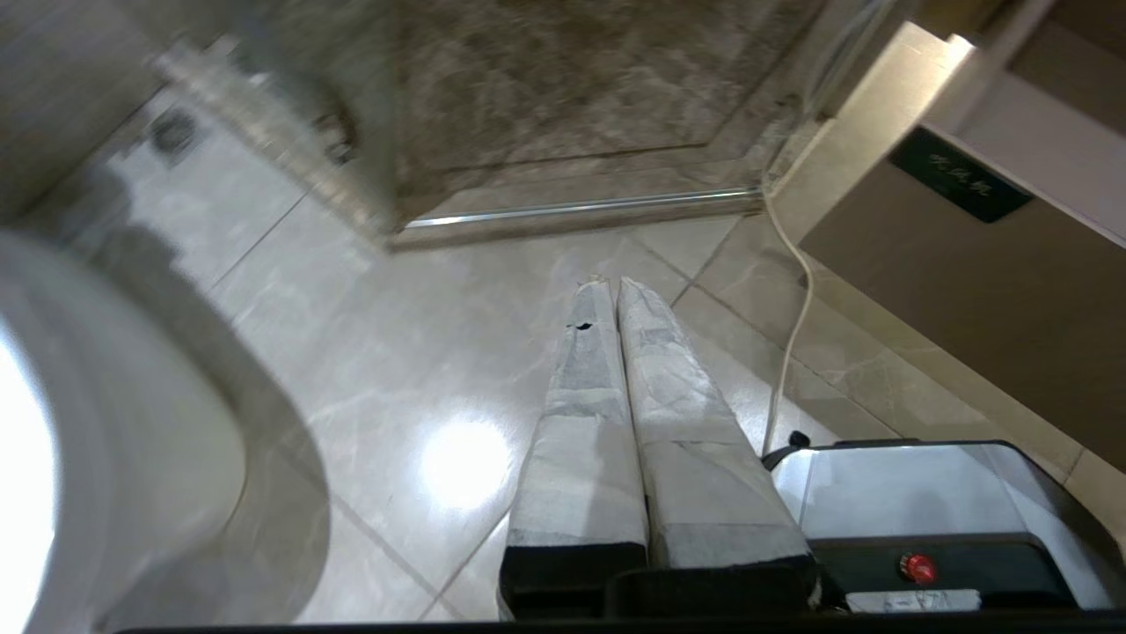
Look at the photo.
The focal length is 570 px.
Operator: What is the true length of the small dark label at (958, 185), not its size in pixels?
Robot: 10.0cm
